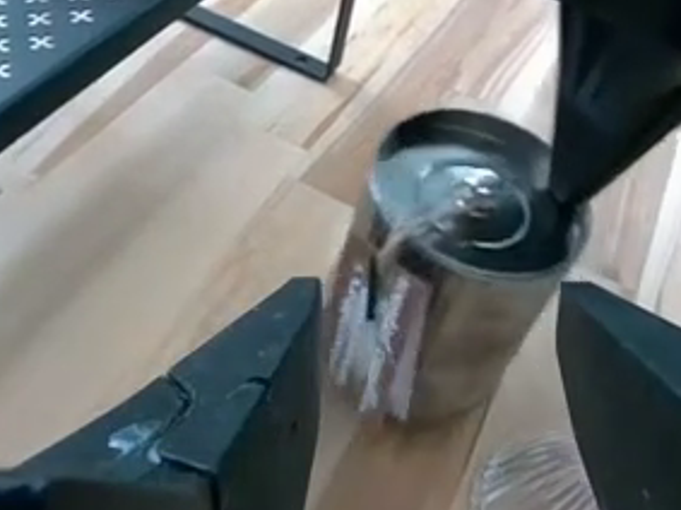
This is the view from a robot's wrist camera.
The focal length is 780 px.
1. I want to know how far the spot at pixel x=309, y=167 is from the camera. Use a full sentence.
The distance from the camera to the spot at pixel x=309, y=167 is 39.8 centimetres.
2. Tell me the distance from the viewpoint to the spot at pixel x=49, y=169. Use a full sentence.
The spot at pixel x=49, y=169 has a depth from the camera of 37.0 centimetres.
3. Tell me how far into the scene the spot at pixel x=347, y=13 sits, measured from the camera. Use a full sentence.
Looking through the camera, the spot at pixel x=347, y=13 is about 42.0 centimetres away.
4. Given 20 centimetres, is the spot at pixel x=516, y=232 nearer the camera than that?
no
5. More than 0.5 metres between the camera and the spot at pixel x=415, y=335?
no
